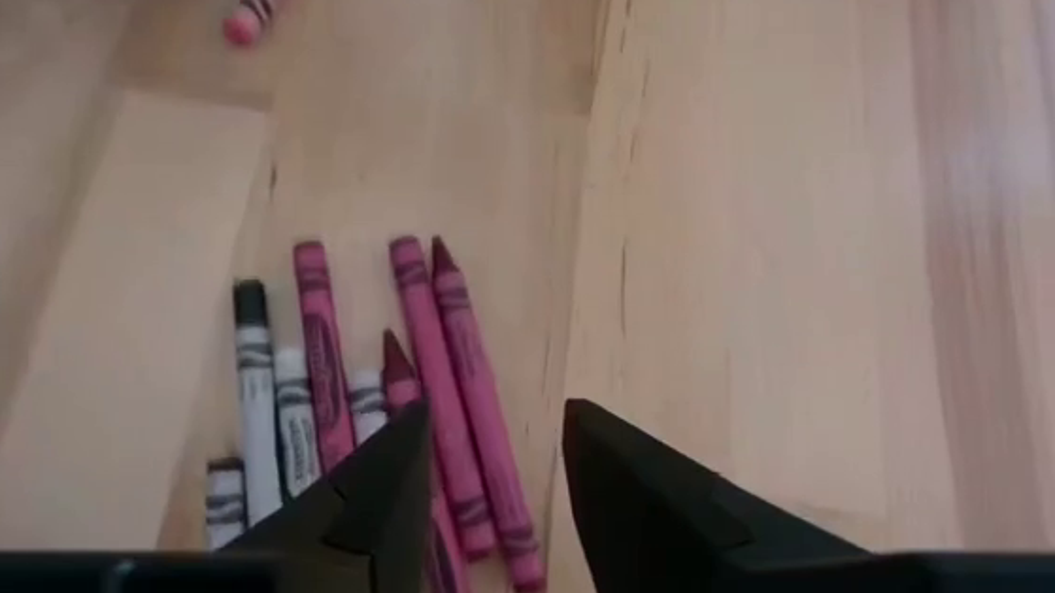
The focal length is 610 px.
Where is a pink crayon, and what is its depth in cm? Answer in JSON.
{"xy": [453, 439], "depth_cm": 14.7}
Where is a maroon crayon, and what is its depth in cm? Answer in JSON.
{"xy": [323, 342], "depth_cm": 15.1}
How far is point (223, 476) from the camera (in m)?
0.139
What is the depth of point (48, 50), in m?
0.171
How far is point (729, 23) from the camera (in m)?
0.202
